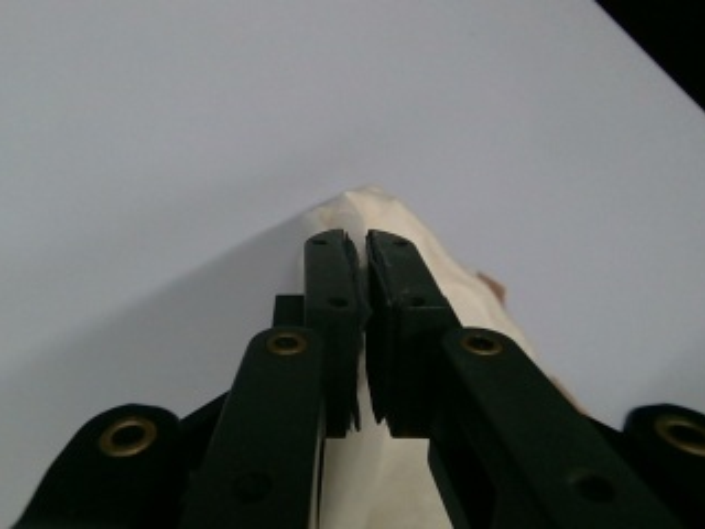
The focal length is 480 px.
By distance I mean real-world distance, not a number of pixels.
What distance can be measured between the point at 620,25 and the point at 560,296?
254 mm

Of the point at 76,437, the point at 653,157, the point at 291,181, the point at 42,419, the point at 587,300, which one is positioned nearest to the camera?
the point at 76,437

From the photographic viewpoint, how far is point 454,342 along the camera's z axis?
76 millimetres

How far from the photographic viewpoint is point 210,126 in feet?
0.719

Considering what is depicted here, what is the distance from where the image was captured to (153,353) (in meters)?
0.171

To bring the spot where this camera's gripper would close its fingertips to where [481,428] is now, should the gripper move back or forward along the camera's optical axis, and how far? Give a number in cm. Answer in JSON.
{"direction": "back", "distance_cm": 5.1}

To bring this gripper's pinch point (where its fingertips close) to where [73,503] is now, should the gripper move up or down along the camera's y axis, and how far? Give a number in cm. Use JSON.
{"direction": "down", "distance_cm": 1.9}

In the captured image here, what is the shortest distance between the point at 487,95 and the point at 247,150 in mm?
154

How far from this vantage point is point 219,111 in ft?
0.735

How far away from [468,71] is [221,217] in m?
0.182

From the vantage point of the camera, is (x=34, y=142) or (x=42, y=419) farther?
(x=34, y=142)

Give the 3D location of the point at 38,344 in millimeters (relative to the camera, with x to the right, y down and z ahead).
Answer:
(-111, 29, 160)

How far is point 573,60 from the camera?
0.332 m

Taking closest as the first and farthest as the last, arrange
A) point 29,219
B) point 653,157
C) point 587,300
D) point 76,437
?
point 76,437
point 29,219
point 587,300
point 653,157

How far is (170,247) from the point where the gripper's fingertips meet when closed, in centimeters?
10.9

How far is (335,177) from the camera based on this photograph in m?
0.230

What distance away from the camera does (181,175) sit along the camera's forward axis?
0.204 metres

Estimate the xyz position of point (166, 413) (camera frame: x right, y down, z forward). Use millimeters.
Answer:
(-25, 20, 62)

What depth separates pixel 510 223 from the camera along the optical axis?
0.828ft

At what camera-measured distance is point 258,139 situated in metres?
0.224

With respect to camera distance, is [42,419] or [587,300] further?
[587,300]

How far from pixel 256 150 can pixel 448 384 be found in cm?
17.4

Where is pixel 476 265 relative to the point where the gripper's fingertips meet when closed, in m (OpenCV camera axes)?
(0.057, -0.006, 0.121)

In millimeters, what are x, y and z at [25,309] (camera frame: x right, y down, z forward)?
(-118, 16, 164)

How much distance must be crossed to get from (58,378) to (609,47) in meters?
0.397

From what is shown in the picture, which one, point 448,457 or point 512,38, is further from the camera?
point 512,38

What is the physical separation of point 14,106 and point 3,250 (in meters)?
0.068
